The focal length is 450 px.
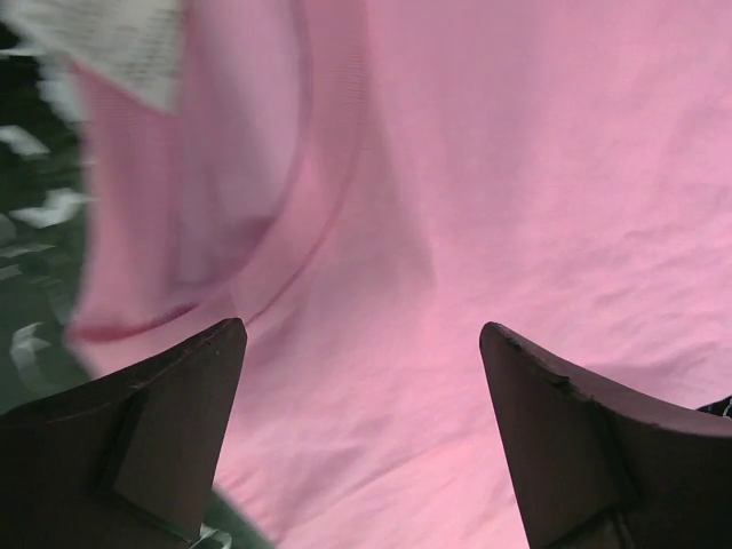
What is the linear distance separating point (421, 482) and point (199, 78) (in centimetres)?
20.6

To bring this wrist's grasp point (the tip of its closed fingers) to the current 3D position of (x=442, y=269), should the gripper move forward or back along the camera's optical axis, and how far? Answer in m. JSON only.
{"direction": "forward", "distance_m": 0.030}

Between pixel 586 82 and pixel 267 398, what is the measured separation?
6.82 inches

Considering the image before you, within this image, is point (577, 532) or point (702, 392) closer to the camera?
point (577, 532)

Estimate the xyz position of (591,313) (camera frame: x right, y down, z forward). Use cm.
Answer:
(10.8, 1.7, 21.4)

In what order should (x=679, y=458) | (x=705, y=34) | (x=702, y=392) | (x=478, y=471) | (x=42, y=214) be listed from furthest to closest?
(x=702, y=392) > (x=478, y=471) > (x=705, y=34) > (x=42, y=214) > (x=679, y=458)

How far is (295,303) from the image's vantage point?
0.167 metres

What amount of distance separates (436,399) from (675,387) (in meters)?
0.158

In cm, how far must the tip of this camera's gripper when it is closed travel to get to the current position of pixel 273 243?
4.5

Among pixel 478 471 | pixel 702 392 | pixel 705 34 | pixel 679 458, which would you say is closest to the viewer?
pixel 679 458

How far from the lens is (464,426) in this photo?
221 mm

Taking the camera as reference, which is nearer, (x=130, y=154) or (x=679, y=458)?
(x=679, y=458)

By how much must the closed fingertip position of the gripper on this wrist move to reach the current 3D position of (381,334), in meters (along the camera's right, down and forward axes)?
(0.008, 0.004, 0.035)

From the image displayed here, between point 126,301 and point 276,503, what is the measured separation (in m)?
0.119

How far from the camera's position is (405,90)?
147 millimetres

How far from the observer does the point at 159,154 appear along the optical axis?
0.134 metres

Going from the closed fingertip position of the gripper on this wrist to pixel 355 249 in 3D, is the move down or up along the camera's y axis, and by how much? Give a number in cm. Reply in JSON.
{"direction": "up", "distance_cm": 3.0}

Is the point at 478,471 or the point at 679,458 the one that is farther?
the point at 478,471

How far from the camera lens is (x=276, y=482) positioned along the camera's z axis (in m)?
0.200

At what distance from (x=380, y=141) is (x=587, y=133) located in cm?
8.5

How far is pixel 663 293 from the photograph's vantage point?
8.80 inches

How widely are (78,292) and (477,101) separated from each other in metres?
0.149

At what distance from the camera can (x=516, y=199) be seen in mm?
177

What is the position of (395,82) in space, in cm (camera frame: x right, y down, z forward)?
(0.9, -6.4, 14.5)

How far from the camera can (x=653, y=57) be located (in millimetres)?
169

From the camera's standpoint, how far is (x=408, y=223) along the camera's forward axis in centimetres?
16.7

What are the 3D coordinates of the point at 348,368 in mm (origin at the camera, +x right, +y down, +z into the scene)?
(-8, 38, 186)
